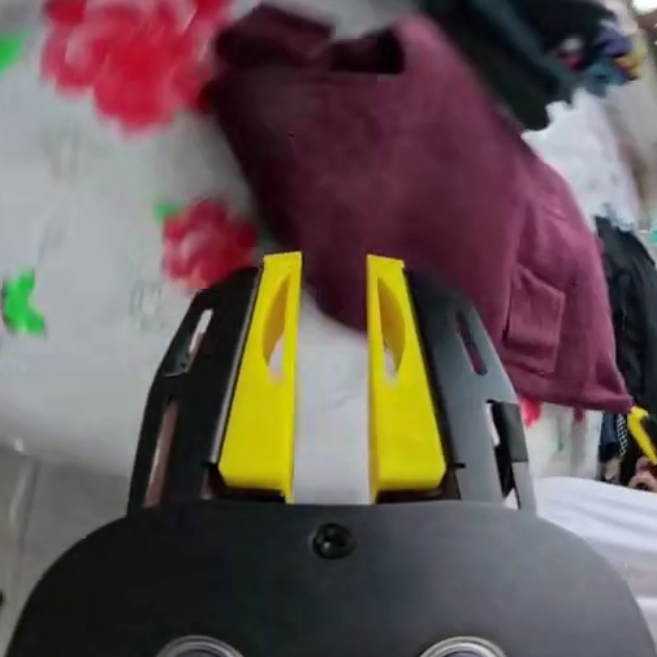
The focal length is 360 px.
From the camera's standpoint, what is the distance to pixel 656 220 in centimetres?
187.9

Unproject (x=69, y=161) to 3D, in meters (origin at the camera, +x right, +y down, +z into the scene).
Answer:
(-0.199, -0.116, 0.216)

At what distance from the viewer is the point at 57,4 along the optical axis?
0.610 feet

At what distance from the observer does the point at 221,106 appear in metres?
0.278

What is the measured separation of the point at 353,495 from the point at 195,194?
31.3 cm

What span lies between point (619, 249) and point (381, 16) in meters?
1.104

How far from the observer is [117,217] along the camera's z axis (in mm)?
239

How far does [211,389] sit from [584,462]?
40.75 inches

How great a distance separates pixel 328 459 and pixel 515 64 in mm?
763

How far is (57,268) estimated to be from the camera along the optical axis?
21.4 centimetres

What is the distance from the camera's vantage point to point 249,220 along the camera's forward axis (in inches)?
11.94

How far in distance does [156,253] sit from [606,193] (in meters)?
1.606

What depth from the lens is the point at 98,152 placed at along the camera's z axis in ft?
0.751

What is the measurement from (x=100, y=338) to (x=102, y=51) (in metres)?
0.244

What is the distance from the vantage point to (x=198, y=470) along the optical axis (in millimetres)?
67

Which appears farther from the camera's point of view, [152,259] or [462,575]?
[152,259]

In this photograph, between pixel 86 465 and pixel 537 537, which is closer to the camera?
pixel 537 537

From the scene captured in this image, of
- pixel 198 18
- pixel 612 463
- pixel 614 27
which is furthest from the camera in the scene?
pixel 612 463

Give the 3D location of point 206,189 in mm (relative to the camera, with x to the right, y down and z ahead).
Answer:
(-104, -113, 281)

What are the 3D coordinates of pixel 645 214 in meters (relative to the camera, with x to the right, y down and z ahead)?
(2.212, -0.683, 1.868)

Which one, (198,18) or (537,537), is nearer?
(537,537)

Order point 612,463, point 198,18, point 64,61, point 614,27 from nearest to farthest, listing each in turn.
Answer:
point 64,61 → point 198,18 → point 614,27 → point 612,463

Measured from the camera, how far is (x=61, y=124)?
0.687 ft
